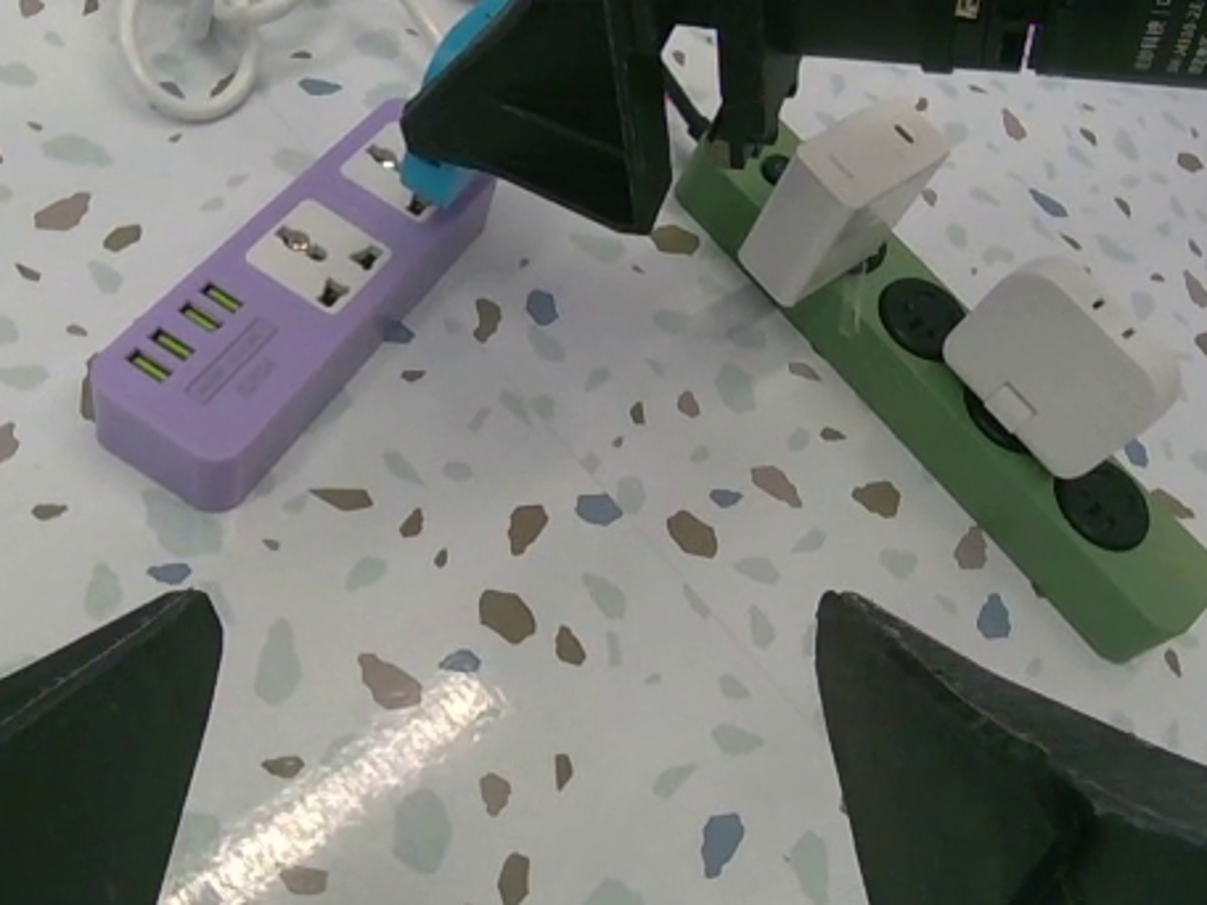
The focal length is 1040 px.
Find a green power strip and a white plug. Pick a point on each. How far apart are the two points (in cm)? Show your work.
Green power strip: at (1110, 554), depth ~ 34.9 cm
White plug: at (1049, 353), depth ~ 33.0 cm
Offset across the image ~ 7.3 cm
Depth offset = 34.9 - 33.0 = 1.9 cm
Distance = sqrt(offset across the image**2 + depth offset**2) = sqrt(7.3**2 + 1.9**2) = 7.5 cm
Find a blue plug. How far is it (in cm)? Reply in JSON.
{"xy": [438, 183], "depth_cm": 31.6}
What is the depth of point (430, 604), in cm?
30.3
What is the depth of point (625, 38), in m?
0.213
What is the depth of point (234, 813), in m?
0.259
